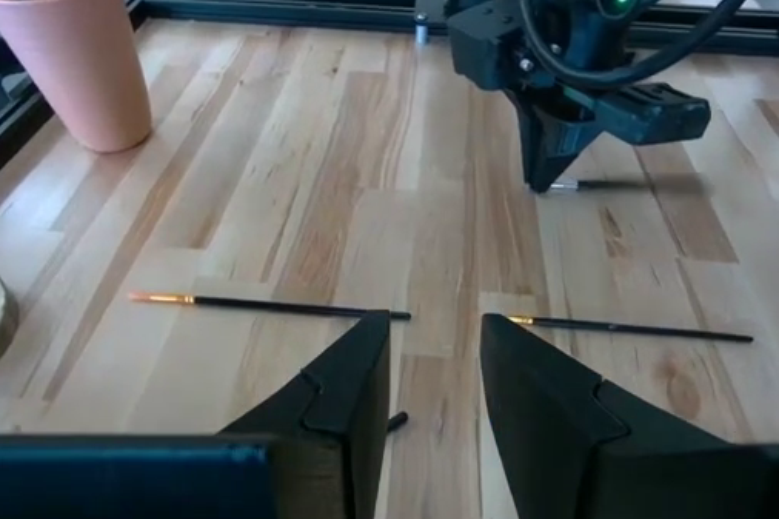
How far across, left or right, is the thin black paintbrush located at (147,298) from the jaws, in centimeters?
16 to the left
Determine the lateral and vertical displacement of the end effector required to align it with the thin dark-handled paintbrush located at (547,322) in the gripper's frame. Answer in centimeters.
8 to the right and 8 down
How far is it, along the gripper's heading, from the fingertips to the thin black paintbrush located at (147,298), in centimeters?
18
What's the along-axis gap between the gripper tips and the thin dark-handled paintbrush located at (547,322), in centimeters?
17
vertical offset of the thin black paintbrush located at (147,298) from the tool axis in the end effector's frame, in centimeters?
7 down
